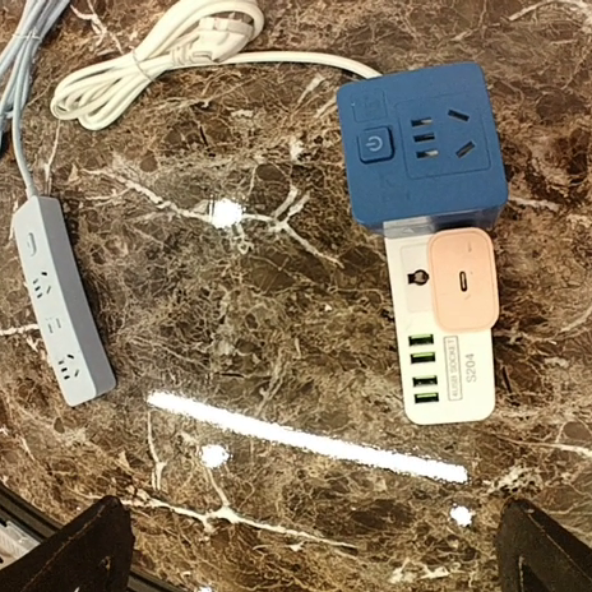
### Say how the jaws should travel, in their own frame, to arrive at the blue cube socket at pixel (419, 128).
Right: 38 mm, up: 82 mm, forward: 102 mm.

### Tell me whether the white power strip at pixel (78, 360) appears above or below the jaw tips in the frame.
Above.

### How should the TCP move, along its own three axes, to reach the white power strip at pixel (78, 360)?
Left: 182 mm, down: 79 mm, forward: 191 mm.

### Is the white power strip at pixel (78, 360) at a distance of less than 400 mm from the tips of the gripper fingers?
Yes.

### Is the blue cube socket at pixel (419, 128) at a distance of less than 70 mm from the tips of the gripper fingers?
No.

